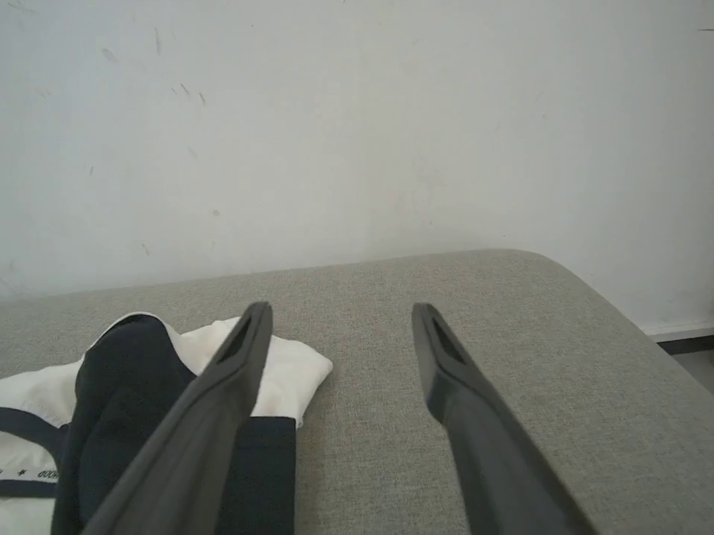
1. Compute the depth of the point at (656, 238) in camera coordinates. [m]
Roughly 0.64 m.
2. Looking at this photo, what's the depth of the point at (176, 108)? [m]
Roughly 0.45 m.
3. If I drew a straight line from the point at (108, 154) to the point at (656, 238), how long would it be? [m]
Roughly 0.87 m.
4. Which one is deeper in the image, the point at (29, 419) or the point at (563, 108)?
The point at (563, 108).
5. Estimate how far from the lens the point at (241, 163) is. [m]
Roughly 0.50 m.
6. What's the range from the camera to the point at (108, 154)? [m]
Roughly 0.48 m.
